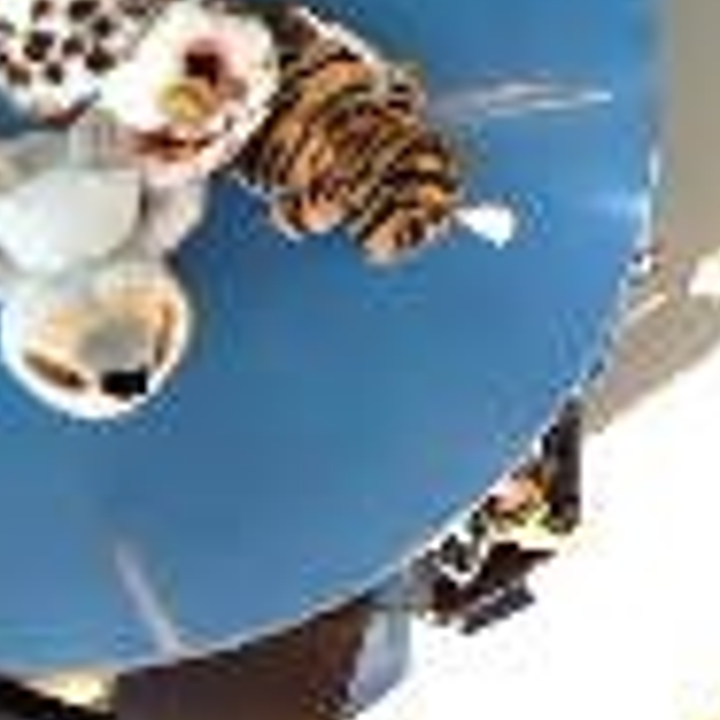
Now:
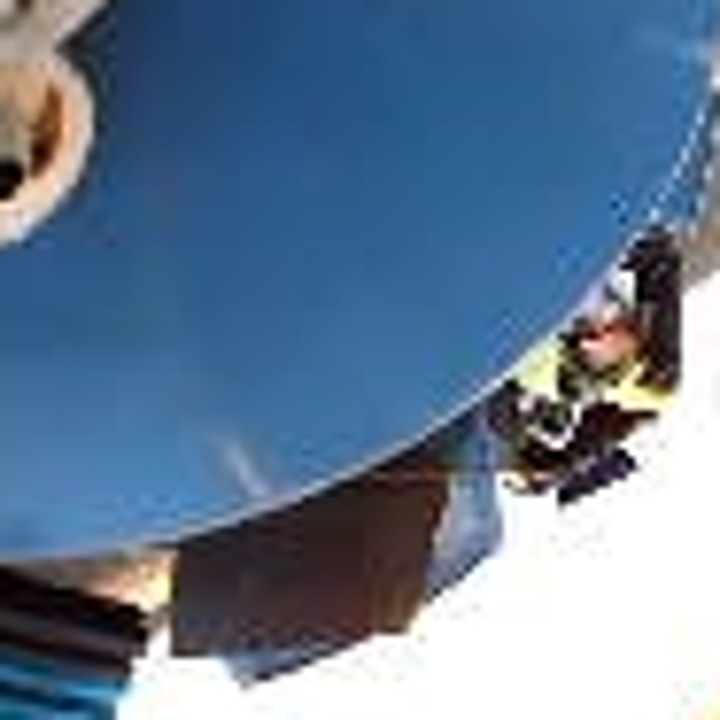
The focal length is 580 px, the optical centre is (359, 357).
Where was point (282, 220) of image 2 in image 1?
[294, 406]
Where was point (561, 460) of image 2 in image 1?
[466, 594]
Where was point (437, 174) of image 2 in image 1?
[411, 373]
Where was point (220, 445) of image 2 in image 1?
[225, 583]
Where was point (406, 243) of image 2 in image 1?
[383, 427]
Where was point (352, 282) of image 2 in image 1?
[340, 457]
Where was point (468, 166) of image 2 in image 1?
[434, 367]
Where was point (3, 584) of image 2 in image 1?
[2, 688]
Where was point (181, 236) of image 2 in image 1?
[219, 414]
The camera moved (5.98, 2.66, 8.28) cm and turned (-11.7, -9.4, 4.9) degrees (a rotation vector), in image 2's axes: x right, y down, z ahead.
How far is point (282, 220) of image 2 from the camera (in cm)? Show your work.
In image 1: (294, 406)
Lens distortion: small
Corrected for the turn = (294, 406) rotated by (11.7, 9.4, -4.9) degrees = (389, 288)
Parallax in x = 389 − 282 = 107 px
Pixels from centre = 389 − 359 = 30 px
Depth = (focal length × move right − pixels from centre × move ahead) ÷ parallax = (580 × 5.98 − 30 × 8.28) ÷ 107 = (3468.4 − 248.4) ÷ 107 = 3220 ÷ 107 = 30.1 cm
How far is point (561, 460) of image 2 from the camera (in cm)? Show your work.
In image 1: (466, 594)
Lens distortion: too large to triangulate
Depth ≈ 116.2 cm
